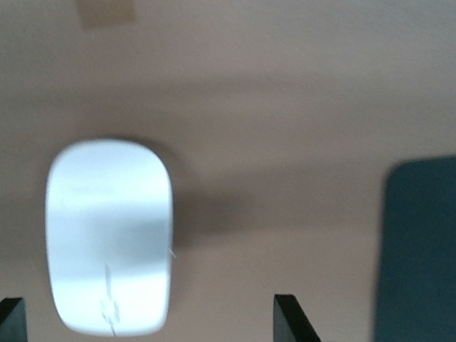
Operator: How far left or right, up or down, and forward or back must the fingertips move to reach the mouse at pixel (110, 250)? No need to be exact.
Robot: 23 mm left, then 8 mm up, then 40 mm forward
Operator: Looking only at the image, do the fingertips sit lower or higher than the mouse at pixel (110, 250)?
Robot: lower
